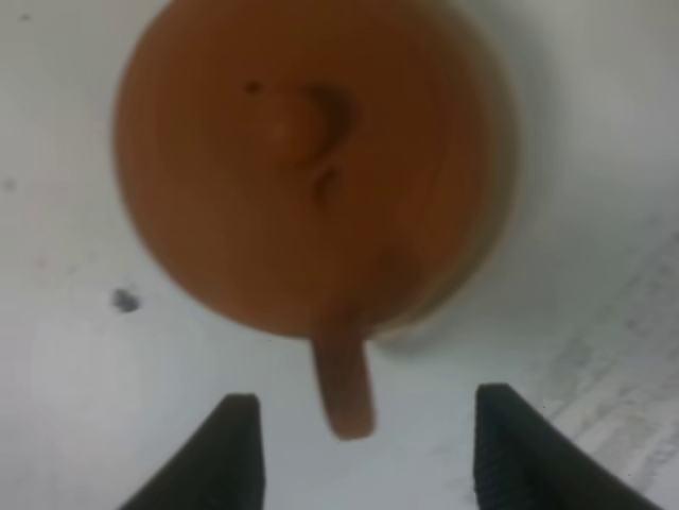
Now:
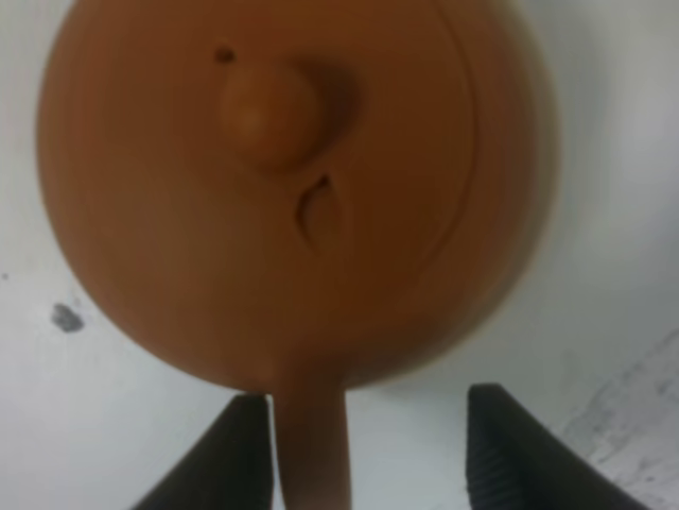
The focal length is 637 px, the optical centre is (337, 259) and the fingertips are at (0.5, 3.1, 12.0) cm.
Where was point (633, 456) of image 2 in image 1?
[613, 384]
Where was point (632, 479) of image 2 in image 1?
[615, 403]
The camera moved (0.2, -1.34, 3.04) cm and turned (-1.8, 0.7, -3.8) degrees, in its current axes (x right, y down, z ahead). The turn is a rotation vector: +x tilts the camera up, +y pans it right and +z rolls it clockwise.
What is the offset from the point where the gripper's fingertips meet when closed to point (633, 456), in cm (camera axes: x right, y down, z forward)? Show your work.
Match in image 1: (613, 384)
Lens distortion: small
With the camera's turn undone = (613, 384) rotated by (1.8, -0.7, 3.8) degrees = (594, 380)
Shift in y = 380 - 456 = -76 px
Pixels from centre = 380 - 259 = 121 px
Depth = (focal length * move down - pixels from centre * move ahead) / shift = (637 * (-1.34) - 121 * 3.04) / (-76) = (-853.58 - 367.84) / (-76) = -1221.42 / (-76) = 16.1 cm
Right of the camera = (x - centre x) * depth / focal length = (633 - 337) * 16.1 / 637 = 7.5 cm
Down from the camera = (y - centre y) * depth / focal length = (456 - 259) * 16.1 / 637 = 5.0 cm
Offset = (right, down, depth) - fingertips = (7.5, 5.0, 16.1) - (0.5, 3.1, 12.0) = (7.0, 1.9, 4.1) cm
If I closed now, would that point be between the fingertips? no
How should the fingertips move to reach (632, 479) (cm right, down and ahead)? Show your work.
Match in image 1: (615, 403)
Lens distortion: small
With the camera's turn undone = (615, 403) rotated by (1.8, -0.7, 3.8) degrees = (595, 399)
Shift in y = 399 - 479 = -80 px
Pixels from centre = 399 - 259 = 140 px
Depth = (focal length * move down - pixels from centre * move ahead) / shift = (637 * (-1.34) - 140 * 3.04) / (-80) = (-853.58 - 425.6) / (-80) = -1279.18 / (-80) = 16.0 cm
Right of the camera = (x - centre x) * depth / focal length = (632 - 337) * 16.0 / 637 = 7.4 cm
Down from the camera = (y - centre y) * depth / focal length = (479 - 259) * 16.0 / 637 = 5.5 cm
Offset = (right, down, depth) - fingertips = (7.4, 5.5, 16.0) - (0.5, 3.1, 12.0) = (6.9, 2.4, 4.0) cm
If I closed now, would that point be between the fingertips? no
